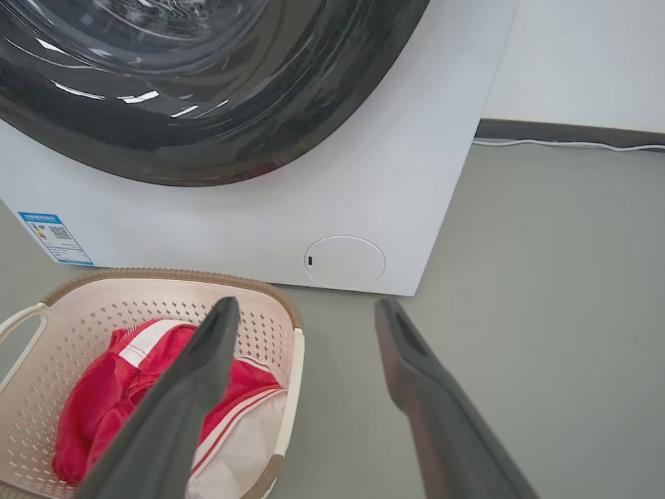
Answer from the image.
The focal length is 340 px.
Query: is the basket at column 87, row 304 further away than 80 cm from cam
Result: No
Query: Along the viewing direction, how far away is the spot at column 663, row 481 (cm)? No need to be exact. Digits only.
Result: 37
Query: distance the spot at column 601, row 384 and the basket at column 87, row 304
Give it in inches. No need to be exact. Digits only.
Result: 26
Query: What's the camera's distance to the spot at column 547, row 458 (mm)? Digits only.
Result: 385
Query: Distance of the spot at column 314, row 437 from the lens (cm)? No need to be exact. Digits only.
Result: 39
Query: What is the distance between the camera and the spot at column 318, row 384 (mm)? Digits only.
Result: 437
